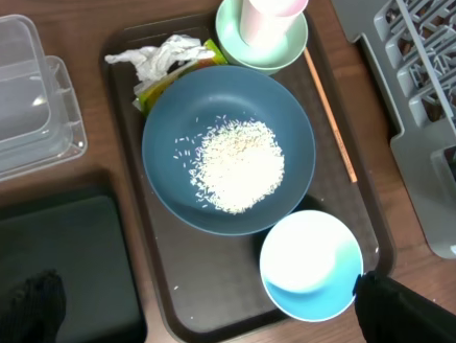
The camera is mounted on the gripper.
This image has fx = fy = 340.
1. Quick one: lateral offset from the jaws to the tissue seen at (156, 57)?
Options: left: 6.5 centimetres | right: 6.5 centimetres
left: 6.5 centimetres
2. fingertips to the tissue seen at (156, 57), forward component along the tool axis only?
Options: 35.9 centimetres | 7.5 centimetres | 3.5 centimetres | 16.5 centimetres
35.9 centimetres
